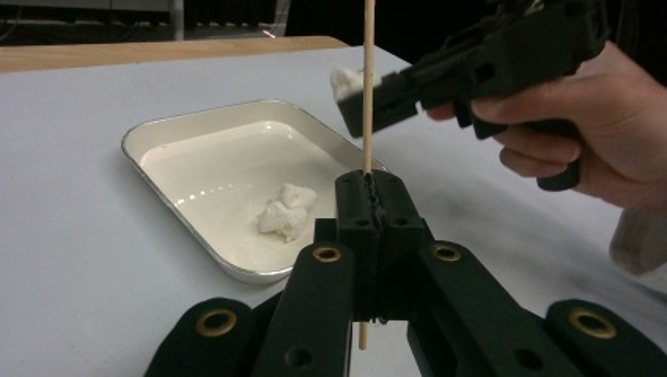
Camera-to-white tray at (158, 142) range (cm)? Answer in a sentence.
The depth is 24.0 cm.
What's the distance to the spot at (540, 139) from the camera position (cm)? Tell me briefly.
Looks like 19.5 cm.
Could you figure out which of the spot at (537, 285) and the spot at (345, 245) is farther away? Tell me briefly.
the spot at (537, 285)
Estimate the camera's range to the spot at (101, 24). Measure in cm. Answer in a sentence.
Its depth is about 176.1 cm.
